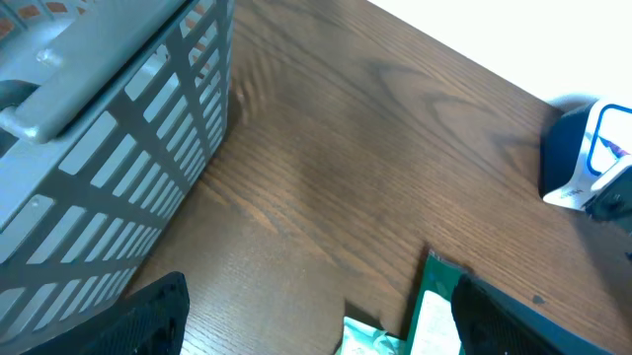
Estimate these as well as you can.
How much does the wrist need to advance for the fingertips to be even with the scanner seen at [592, 159]?

Along the tool axis, the scanner seen at [592, 159] sits beyond the tool tip by 0.27 m.

need to line the fingers up with the scanner seen at [592, 159], which way, left or right?

Aligning the TCP with the scanner seen at [592, 159] requires a shift to the right.

